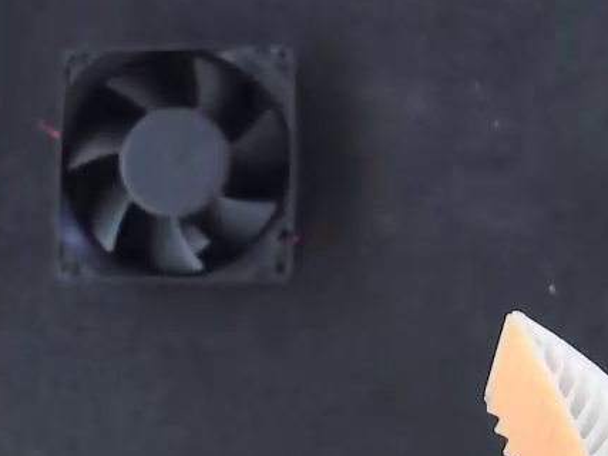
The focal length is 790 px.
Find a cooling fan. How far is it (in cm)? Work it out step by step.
Position in the image: (180, 141)
Opposite edges: (61, 160), (293, 164)
Size in pixels = sqrt((293 - 61)**2 + (164 - 160)**2) = 232 px
Physical size ~ 8.9 cm
Depth = focal length * physical size / size in pixels = 790 * 8.9 / 232 = 30.3 cm
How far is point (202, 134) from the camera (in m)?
0.298
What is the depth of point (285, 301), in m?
0.329
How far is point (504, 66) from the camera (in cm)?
32.3
